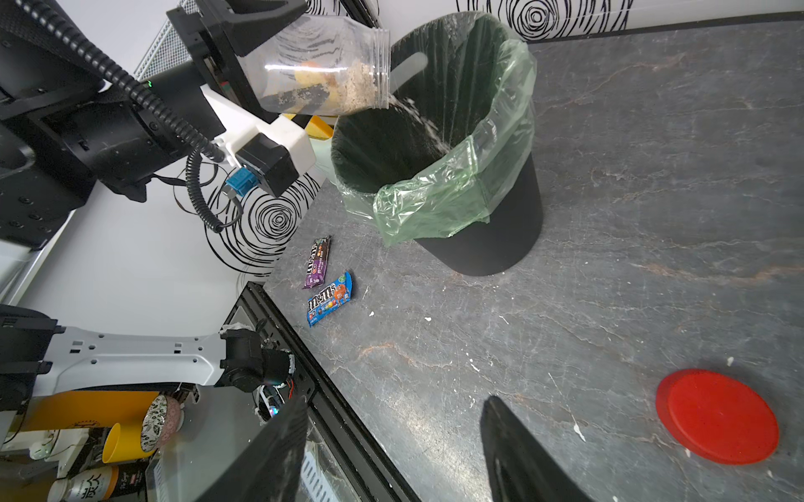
> Determine how far the end effector tips are from the red lid.
I'd put it at 32.1 cm.
